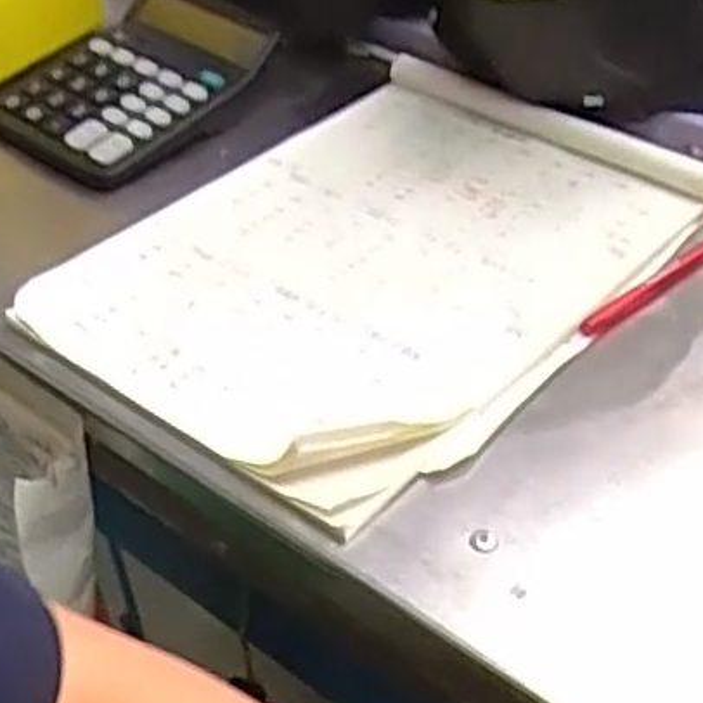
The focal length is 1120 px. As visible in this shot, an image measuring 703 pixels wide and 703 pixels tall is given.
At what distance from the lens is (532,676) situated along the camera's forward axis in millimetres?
374

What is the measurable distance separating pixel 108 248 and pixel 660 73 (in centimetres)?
30.3

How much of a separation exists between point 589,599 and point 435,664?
0.060 meters

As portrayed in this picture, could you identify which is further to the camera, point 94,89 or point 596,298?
point 94,89

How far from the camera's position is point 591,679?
0.370 metres

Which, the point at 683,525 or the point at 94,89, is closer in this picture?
the point at 683,525

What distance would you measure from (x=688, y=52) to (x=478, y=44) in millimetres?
113

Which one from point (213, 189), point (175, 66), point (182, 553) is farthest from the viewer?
point (175, 66)

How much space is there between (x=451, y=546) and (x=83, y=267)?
234mm

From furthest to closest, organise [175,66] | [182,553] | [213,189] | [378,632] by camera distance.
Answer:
[175,66] > [213,189] > [182,553] > [378,632]

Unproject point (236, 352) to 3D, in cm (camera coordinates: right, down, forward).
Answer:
(-5.2, 0.1, 50.6)

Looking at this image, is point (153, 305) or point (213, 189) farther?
point (213, 189)

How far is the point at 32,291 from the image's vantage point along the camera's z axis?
1.701ft

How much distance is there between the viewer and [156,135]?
0.631m

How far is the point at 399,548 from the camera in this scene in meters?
0.423

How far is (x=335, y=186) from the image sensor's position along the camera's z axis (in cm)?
60.7

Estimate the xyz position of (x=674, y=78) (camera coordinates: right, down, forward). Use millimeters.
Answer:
(173, -146, 614)

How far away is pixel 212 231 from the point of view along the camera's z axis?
57.1 centimetres

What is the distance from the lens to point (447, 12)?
26.09 inches

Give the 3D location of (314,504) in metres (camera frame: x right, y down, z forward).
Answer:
(-0.015, 0.060, 0.435)

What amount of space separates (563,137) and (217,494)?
0.985ft

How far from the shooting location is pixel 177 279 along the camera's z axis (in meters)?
0.549

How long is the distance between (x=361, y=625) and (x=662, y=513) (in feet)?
0.405
